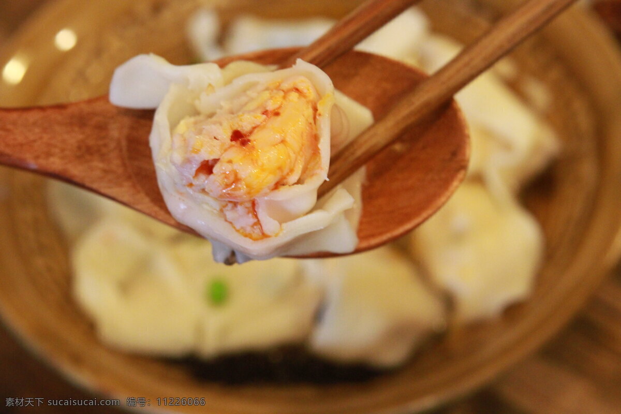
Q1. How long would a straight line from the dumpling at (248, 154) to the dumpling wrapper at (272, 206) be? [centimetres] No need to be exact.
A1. Straight line: 1 centimetre.

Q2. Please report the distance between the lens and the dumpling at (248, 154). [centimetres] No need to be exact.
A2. 10 centimetres.

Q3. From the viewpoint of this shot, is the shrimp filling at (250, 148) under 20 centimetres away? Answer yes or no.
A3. yes

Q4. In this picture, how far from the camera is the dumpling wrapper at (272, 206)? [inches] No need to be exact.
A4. Estimated at 4 inches.

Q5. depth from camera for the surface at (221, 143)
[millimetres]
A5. Looks like 99 millimetres.

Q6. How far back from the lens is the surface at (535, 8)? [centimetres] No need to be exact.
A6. 11 centimetres from the camera.

